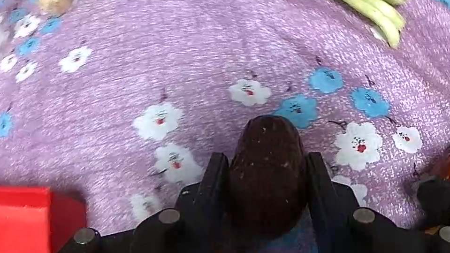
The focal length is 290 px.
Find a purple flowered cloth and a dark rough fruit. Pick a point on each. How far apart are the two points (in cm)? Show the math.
Purple flowered cloth: pixel (112, 102), depth ≈ 15.3 cm
Dark rough fruit: pixel (266, 187), depth ≈ 9.7 cm
Offset across the image ≈ 9.5 cm
Depth offset = 15.3 - 9.7 = 5.6 cm
Distance = sqrt(offset across the image^2 + depth offset^2) = sqrt(9.5^2 + 5.6^2) = 11.0 cm
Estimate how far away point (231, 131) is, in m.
0.14
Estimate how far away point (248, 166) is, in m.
0.10
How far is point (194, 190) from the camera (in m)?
0.10
